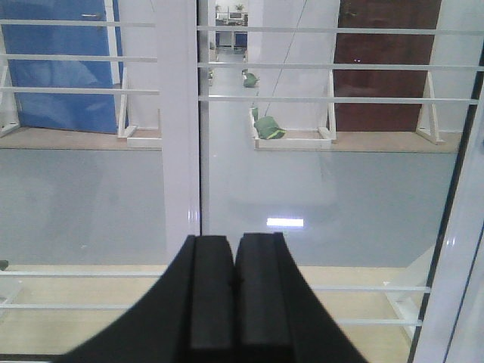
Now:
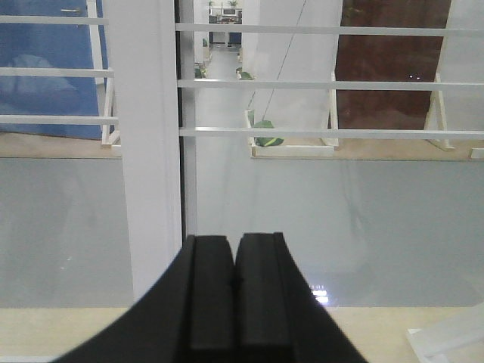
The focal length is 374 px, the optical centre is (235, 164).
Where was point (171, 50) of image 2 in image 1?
[190, 47]
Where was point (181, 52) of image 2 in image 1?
[197, 49]
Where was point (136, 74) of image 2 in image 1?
[163, 66]
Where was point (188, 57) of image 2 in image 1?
[203, 53]
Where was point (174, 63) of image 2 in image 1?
[192, 57]
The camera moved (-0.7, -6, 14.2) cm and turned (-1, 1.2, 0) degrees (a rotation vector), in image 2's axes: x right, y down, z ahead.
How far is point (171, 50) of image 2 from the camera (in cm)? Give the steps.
Same point in image 1: (190, 47)
Lens distortion: small
Corrected for the turn = (190, 47) rotated by (1, -1.2, 0) degrees = (182, 39)
Shift in x = 182 - 171 = 11 px
Pixels from centre = 182 - 235 = -53 px
Depth = (focal length * move right - pixels from centre * move ahead) / shift = (374 * (-0.7) - (-53) * 14.2) / 11 = (-261.8 - (-752.6)) / 11 = 490.8 / 11 = 44.6 cm
